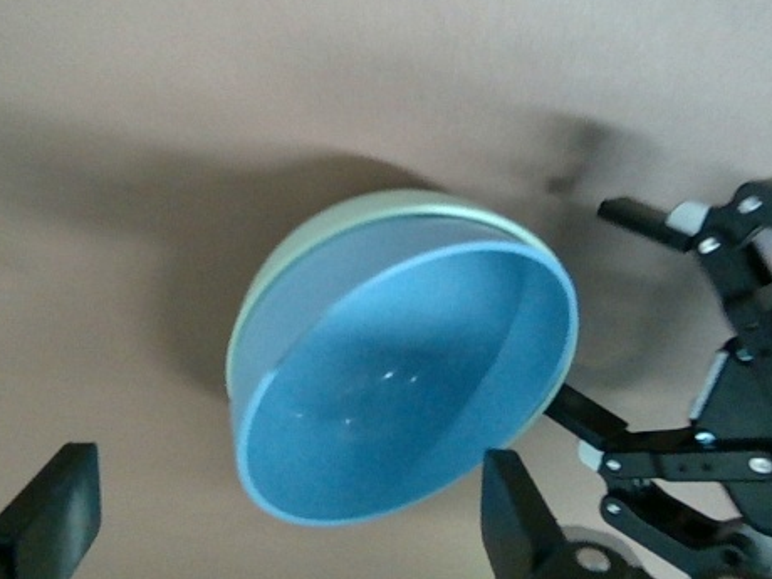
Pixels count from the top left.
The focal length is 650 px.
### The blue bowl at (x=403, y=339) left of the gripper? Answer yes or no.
no

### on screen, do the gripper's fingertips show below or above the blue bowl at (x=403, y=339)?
The gripper's fingertips appear below the blue bowl at (x=403, y=339) in the image.

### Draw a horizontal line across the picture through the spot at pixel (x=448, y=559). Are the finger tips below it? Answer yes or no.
No.

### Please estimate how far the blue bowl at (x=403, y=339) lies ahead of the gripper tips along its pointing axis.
Roughly 11.0cm ahead of the tips.

